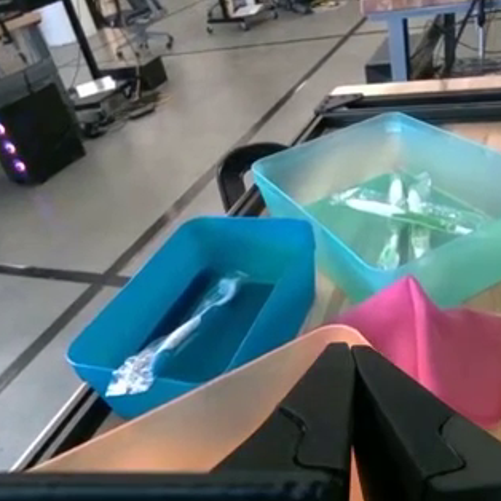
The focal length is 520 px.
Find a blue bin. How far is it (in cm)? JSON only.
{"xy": [220, 244], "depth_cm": 47.5}
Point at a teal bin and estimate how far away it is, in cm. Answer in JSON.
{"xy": [412, 200], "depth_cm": 50.9}
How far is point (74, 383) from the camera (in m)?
1.699
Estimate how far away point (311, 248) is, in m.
0.424
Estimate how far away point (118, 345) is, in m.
0.392
